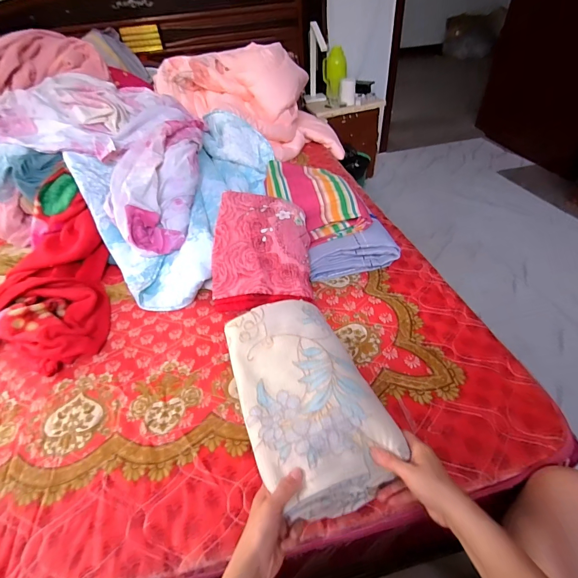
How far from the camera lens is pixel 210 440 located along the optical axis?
0.606 m

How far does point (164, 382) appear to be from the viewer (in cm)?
70.8

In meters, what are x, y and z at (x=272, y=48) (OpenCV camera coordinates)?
(-0.077, -1.146, 1.593)

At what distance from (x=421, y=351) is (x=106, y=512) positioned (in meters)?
0.639

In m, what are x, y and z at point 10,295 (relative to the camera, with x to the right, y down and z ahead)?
(-0.718, 0.016, 0.862)

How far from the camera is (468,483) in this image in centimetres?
51.6

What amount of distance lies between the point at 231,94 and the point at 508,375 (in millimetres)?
1621

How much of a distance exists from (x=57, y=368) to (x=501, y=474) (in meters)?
0.878

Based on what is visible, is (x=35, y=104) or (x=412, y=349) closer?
(x=412, y=349)

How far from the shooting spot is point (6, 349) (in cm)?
81.4

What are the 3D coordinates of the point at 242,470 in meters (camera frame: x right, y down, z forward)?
(-0.078, 0.306, 0.562)

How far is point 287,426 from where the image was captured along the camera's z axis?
50.6cm

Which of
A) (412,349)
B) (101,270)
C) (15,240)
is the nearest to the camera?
(412,349)

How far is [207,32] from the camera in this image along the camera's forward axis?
218.7cm

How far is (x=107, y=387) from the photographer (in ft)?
2.319

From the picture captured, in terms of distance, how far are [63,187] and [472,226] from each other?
1872 millimetres

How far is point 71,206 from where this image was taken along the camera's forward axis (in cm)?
101.3

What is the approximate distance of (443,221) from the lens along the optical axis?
2.012 meters

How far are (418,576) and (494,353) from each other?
0.556 metres

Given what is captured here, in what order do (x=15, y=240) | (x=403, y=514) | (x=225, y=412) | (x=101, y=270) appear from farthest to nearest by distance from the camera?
(x=15, y=240) > (x=101, y=270) > (x=225, y=412) > (x=403, y=514)

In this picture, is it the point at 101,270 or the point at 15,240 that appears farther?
the point at 15,240

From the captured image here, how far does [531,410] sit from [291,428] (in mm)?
433

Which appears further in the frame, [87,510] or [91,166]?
[91,166]
